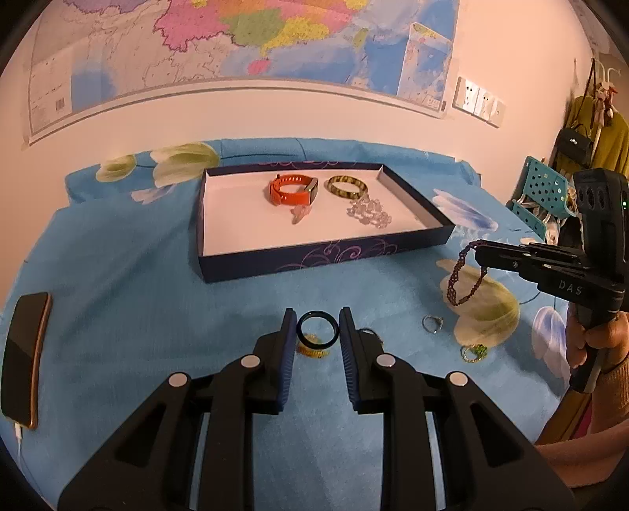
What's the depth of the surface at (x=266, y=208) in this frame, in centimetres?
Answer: That's 29.0 centimetres.
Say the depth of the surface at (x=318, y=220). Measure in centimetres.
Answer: 28.8 centimetres from the camera.
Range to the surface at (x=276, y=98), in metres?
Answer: It's roughly 0.349 metres from the lens.
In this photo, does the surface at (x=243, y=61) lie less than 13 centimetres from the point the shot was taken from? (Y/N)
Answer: N.
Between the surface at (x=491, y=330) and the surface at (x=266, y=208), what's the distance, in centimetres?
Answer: About 29.4 centimetres.
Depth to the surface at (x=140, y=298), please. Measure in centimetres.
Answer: About 16.7 centimetres.
